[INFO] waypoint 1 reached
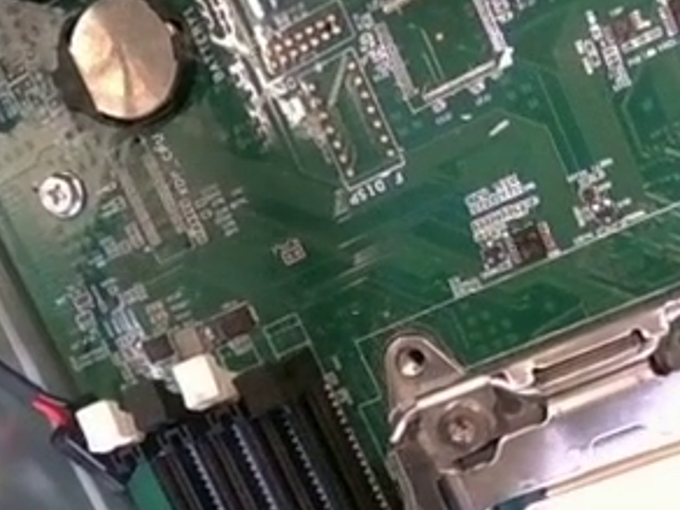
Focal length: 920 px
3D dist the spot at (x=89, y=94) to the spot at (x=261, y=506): 79 mm
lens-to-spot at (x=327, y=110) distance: 157 mm
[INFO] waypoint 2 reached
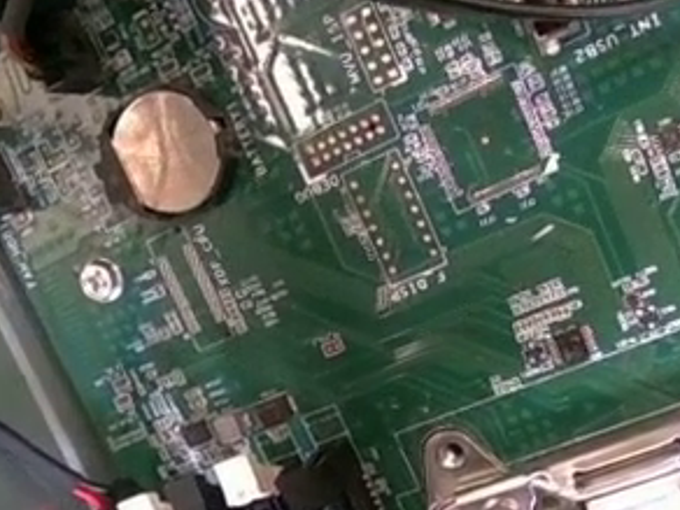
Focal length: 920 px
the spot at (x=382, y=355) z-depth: 157 mm
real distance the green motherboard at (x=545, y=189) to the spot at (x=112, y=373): 86 mm
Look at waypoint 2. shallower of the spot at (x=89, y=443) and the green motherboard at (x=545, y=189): The green motherboard at (x=545, y=189)
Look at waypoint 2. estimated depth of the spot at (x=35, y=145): 170 mm
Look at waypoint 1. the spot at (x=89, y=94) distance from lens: 162 mm
